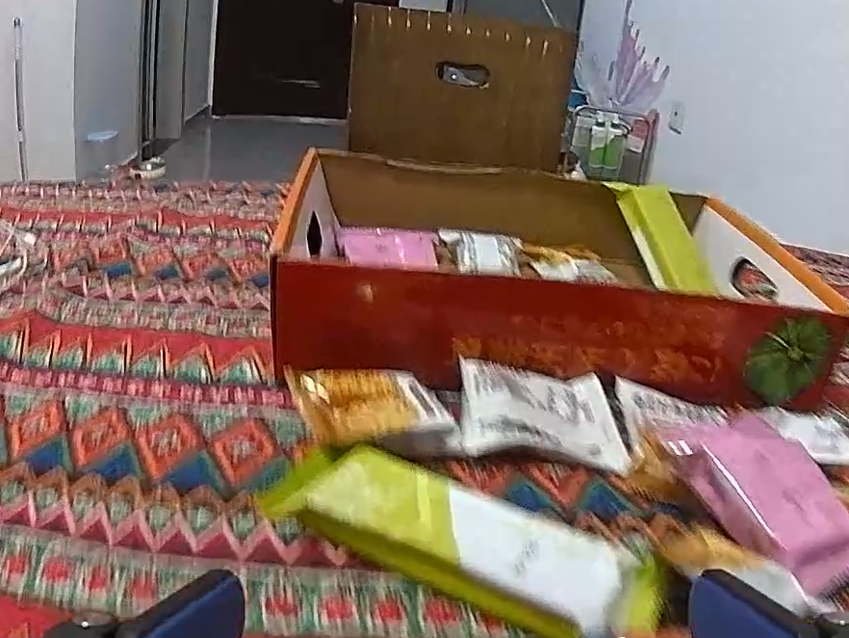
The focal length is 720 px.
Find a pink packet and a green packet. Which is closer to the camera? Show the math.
Pink packet: at (760, 487), depth ≈ 27.6 cm
Green packet: at (568, 586), depth ≈ 23.9 cm
Comparison: 23.9 < 27.6
Closer to the camera: green packet
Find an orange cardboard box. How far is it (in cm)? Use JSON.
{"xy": [338, 312], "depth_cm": 34.3}
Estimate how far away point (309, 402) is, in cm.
31.4
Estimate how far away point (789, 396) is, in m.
0.406
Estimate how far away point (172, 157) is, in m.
3.386
